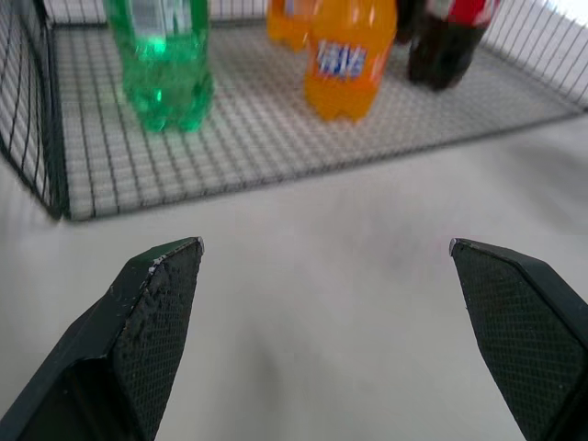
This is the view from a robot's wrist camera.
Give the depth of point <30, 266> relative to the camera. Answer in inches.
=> 6.7in
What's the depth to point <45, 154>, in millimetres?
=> 225mm
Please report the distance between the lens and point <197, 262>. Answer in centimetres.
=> 10.0cm
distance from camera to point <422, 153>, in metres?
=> 0.281m
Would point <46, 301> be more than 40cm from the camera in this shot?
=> no
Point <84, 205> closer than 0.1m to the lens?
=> no
